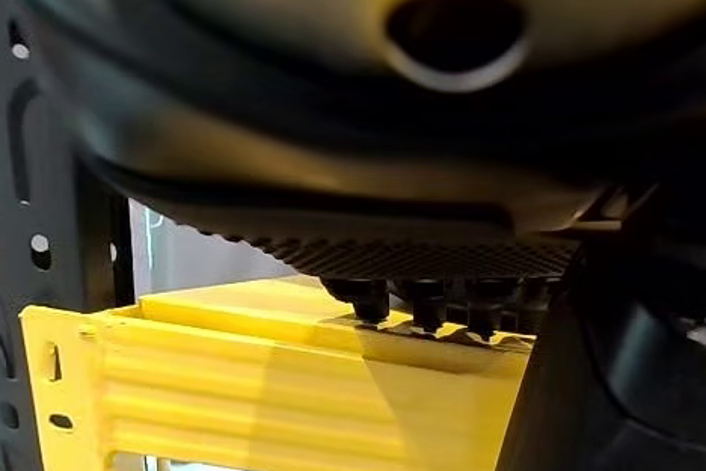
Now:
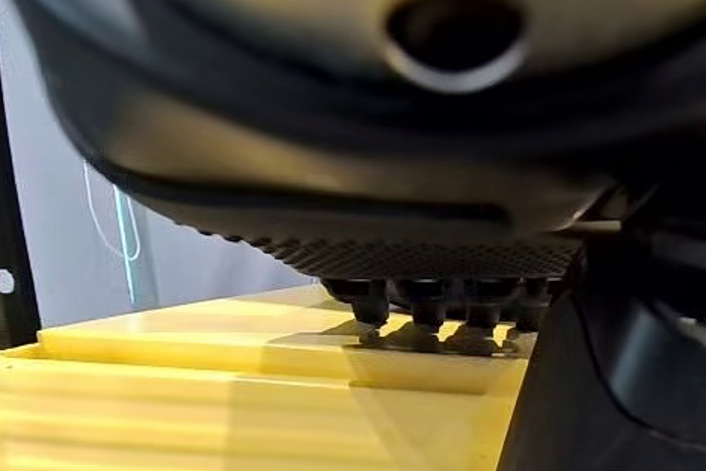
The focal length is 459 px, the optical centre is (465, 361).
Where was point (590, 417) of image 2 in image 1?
on the gripper
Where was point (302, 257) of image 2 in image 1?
on the gripper
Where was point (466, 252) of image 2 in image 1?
on the gripper
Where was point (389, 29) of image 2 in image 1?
on the gripper
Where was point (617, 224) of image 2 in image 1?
on the gripper
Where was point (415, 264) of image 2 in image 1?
on the gripper
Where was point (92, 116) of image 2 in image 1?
on the gripper
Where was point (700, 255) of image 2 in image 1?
on the gripper
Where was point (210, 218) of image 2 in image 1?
on the gripper
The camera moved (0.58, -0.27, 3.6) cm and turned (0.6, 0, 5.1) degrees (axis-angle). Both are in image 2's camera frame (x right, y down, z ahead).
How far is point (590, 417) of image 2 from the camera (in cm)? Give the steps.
Same point in image 1: it moves with the camera, so can't triangulate
Estimated depth ~ 6.4 cm
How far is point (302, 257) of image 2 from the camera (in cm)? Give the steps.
Same point in image 1: it moves with the camera, so can't triangulate
Estimated depth ~ 8.5 cm
